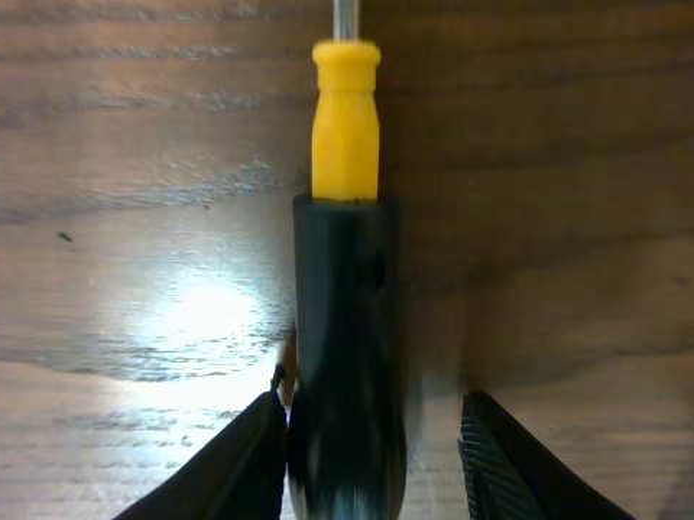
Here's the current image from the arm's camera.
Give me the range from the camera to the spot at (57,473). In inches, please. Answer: 4.5
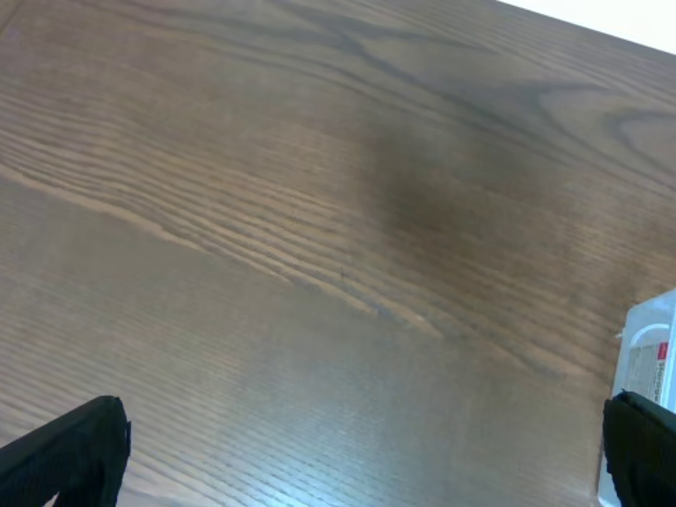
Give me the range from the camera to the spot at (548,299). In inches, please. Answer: 14.8
